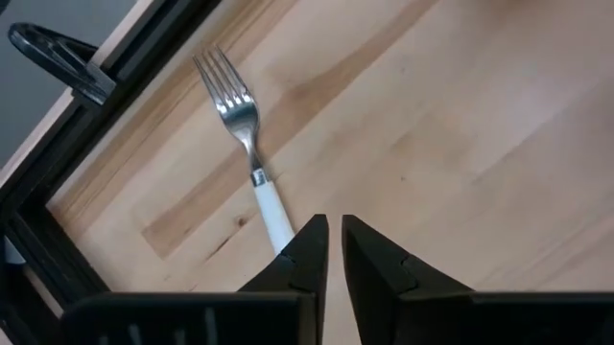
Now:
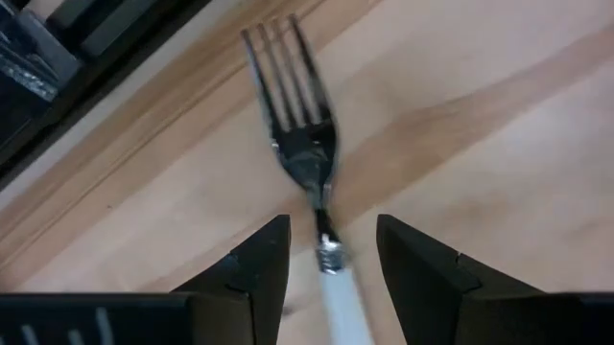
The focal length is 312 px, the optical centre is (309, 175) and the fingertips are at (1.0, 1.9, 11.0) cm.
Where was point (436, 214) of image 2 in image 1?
[318, 145]
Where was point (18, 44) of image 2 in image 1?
[87, 78]
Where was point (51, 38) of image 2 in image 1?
[102, 73]
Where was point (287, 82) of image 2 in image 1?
[224, 85]
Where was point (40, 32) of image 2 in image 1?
[97, 71]
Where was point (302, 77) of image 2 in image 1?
[232, 81]
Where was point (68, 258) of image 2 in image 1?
[112, 208]
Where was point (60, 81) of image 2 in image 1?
[107, 94]
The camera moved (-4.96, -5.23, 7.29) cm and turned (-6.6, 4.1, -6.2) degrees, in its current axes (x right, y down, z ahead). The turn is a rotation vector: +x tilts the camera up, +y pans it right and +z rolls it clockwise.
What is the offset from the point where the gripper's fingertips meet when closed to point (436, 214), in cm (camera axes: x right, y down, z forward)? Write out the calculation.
Same point in image 1: (318, 145)
Lens distortion: small
Corrected for the turn = (318, 145) rotated by (6.6, -4.1, 6.2) degrees = (301, 108)
Shift in x = 301 - 436 = -135 px
Pixels from centre = 301 - 309 = -8 px
Depth = (focal length * move right - pixels from centre * move ahead) / shift = (312 * (-4.96) - (-8) * 7.29) / (-135) = (-1547.52 - (-58.32)) / (-135) = -1489.2 / (-135) = 11.0 cm
Right of the camera = (x - centre x) * depth / focal length = (436 - 309) * 11.0 / 312 = 4.5 cm
Down from the camera = (y - centre y) * depth / focal length = (214 - 175) * 11.0 / 312 = 1.4 cm
Offset = (right, down, depth) - fingertips = (4.5, 1.4, 11.0) - (1.0, 1.9, 11.0) = (3.5, -0.5, 0.0) cm
Between the fingers? maybe
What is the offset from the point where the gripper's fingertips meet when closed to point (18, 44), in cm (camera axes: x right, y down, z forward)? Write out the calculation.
Same point in image 1: (87, 78)
Lens distortion: small
Corrected for the turn = (87, 78) rotated by (6.6, -4.1, 6.2) degrees = (54, 2)
Shift in y = 2 - 44 = -42 px
Pixels from centre = 2 - 175 = -173 px
Depth = (focal length * move down - pixels from centre * move ahead) / shift = (312 * (-5.23) - (-173) * 7.29) / (-42) = (-1631.76 - (-1261.17)) / (-42) = -370.59 / (-42) = 8.8 cm
Right of the camera = (x - centre x) * depth / focal length = (18 - 309) * 8.8 / 312 = -8.2 cm
Down from the camera = (y - centre y) * depth / focal length = (44 - 175) * 8.8 / 312 = -3.7 cm
Offset = (right, down, depth) - fingertips = (-8.2, -3.7, 8.8) - (1.0, 1.9, 11.0) = (-9.2, -5.6, -2.2) cm
Between the fingers? no
